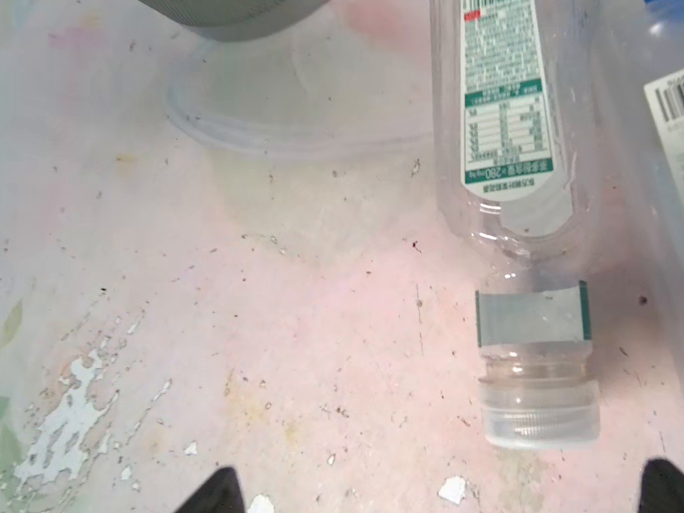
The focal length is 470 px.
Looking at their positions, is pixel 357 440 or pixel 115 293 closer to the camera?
pixel 357 440

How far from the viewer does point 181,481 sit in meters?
0.277

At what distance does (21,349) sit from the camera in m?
0.371

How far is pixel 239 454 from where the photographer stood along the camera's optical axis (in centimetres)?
26.0

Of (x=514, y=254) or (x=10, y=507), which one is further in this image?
(x=10, y=507)

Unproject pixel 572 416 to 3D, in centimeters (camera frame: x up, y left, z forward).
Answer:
(-4.6, -7.1, 13.7)

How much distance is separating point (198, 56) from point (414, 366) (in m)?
0.242

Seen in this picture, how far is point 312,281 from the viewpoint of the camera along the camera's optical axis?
252 millimetres

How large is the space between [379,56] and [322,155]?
6.0 centimetres

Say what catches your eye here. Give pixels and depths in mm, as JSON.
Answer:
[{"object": "tabletop", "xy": [261, 324], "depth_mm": 265}]

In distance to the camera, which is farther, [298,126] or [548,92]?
[298,126]

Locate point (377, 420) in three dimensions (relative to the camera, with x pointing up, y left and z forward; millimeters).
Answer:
(-69, -18, 221)

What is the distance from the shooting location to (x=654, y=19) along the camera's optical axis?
12.8cm

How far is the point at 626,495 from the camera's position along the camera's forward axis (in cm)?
16.2

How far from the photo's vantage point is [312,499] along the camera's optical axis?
233mm

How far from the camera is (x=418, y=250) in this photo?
0.727ft

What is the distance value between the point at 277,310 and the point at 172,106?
16.1cm

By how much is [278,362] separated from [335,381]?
1.37 inches
